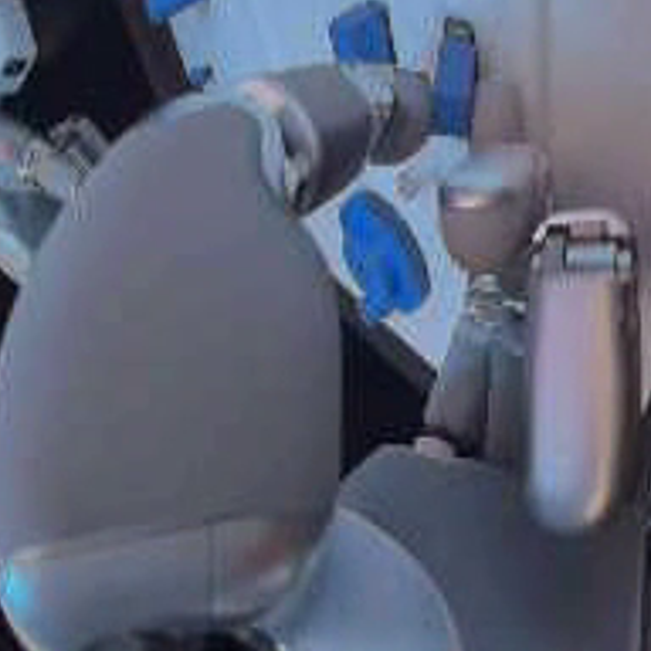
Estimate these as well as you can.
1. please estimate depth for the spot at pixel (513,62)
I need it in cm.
Maybe 11.6 centimeters.
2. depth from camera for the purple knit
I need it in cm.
I can't see the purple knit here.
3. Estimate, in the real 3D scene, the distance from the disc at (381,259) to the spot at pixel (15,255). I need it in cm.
Roughly 25.9 centimeters.
